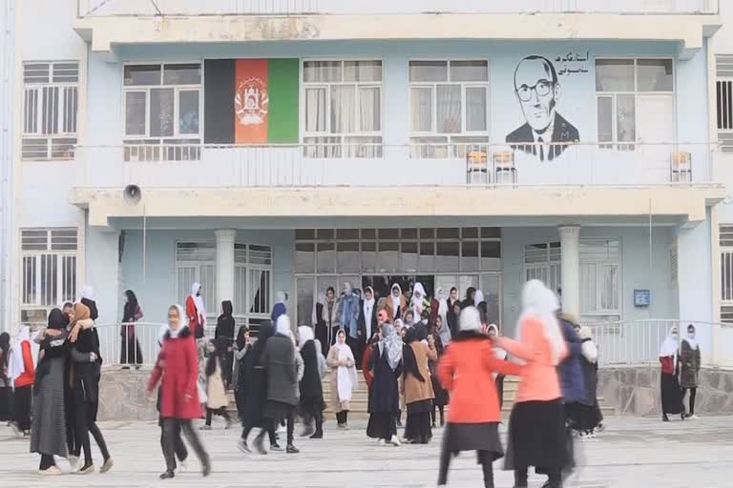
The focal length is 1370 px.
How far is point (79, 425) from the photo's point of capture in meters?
14.9

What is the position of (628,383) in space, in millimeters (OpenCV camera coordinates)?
(4917, 2624, 25797)

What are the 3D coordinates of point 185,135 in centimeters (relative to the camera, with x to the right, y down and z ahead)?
(-375, -224, 2847)

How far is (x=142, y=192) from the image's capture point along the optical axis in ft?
89.5

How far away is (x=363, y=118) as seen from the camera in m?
28.5

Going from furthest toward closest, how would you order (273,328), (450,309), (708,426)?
(450,309), (708,426), (273,328)

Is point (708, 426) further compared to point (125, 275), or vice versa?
point (125, 275)

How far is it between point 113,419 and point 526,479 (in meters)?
15.5

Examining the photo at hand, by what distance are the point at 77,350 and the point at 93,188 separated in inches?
509

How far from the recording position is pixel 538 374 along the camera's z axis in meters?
11.1

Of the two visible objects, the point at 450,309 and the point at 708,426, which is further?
the point at 450,309

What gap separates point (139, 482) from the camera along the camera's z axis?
14094 mm

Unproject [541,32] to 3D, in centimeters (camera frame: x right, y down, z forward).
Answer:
(350, -423, 2750)

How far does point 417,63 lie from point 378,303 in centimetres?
506

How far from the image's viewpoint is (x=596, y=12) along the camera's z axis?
27.7 meters

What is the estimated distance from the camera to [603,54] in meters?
28.4

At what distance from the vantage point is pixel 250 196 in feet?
88.1

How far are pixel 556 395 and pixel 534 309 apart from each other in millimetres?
726

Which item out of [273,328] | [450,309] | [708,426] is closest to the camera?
[273,328]

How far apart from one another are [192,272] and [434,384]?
354 inches

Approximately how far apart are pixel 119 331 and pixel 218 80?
18.4 ft

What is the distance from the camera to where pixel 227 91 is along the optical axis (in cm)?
2850
